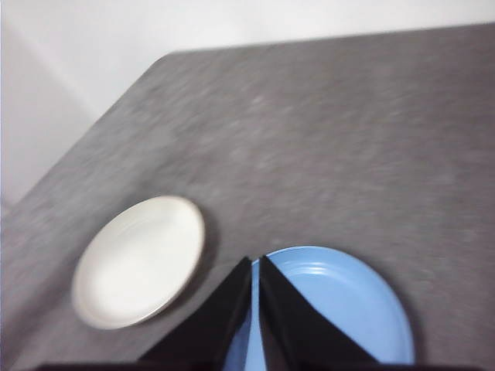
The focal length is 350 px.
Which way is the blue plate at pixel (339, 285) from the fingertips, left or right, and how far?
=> 9.0 cm to the right.
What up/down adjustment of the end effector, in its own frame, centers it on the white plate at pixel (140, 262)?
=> 21.0 cm down.
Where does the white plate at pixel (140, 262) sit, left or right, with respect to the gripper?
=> Left.
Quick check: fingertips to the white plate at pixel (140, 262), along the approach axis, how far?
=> 31.7 cm.
